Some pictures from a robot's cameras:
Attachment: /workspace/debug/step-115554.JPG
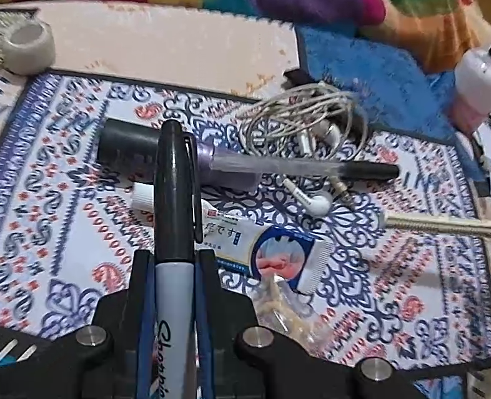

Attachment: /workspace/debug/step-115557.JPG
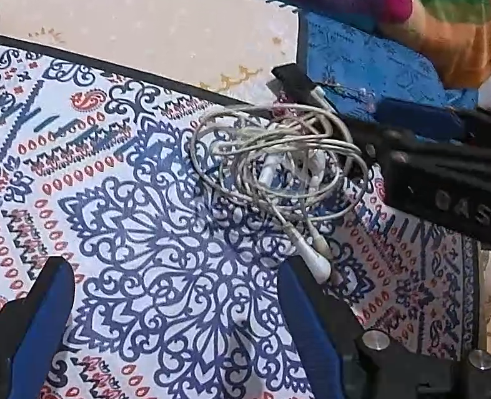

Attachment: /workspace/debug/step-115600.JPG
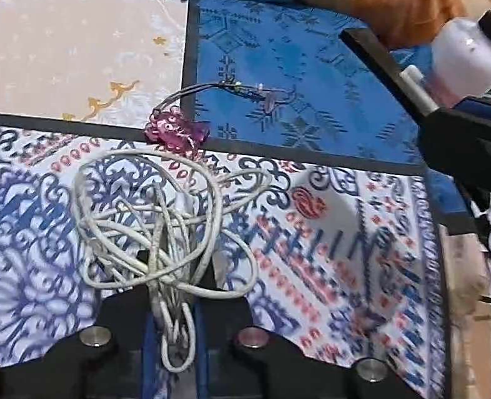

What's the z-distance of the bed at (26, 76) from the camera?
15.7 centimetres.

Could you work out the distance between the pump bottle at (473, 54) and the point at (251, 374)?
31.1 centimetres.

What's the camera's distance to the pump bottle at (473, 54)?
26.5 centimetres.

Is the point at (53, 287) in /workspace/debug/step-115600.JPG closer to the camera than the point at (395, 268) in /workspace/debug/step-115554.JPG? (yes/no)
Yes.

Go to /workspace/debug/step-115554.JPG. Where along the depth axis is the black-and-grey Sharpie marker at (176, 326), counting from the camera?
10.4 centimetres.

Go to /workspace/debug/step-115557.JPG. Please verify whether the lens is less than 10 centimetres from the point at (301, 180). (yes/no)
No.

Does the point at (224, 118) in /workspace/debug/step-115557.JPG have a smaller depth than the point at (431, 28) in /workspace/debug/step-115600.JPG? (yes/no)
Yes.

